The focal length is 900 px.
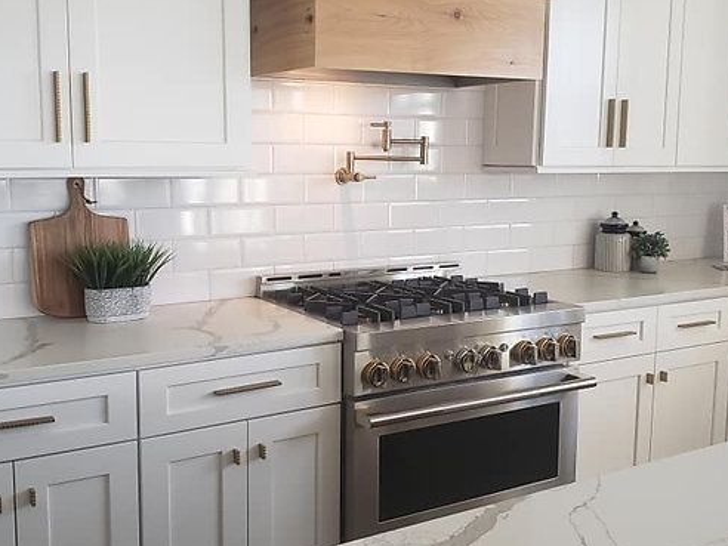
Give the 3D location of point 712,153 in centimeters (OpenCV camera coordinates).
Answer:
(145, -50, 375)

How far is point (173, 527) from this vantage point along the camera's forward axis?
237 cm

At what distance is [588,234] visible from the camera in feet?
12.9

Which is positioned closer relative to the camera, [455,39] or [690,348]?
[455,39]

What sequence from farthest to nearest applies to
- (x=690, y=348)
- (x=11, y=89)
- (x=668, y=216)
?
(x=668, y=216), (x=690, y=348), (x=11, y=89)

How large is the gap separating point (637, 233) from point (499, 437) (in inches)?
56.9

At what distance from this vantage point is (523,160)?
3.31m

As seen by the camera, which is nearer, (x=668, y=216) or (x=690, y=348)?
(x=690, y=348)

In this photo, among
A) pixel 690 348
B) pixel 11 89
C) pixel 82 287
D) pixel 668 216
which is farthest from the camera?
pixel 668 216

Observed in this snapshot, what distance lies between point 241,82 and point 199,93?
5.5 inches

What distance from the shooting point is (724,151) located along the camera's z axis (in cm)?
379

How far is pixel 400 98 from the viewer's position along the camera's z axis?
3.32 metres

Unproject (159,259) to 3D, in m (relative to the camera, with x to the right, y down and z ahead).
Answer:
(-0.64, -0.04, 2.80)

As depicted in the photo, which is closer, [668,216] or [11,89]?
[11,89]

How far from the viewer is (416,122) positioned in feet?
11.1

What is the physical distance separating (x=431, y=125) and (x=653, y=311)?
1.07m

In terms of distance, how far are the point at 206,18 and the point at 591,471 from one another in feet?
6.61

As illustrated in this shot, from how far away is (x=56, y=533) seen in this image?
2211 mm

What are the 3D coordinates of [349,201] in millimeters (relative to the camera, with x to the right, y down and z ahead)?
(-51, -259, 3276)

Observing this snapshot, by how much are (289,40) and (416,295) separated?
3.02 ft

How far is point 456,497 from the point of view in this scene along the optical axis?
2758mm

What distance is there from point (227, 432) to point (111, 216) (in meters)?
0.84

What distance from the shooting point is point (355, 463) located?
257 cm
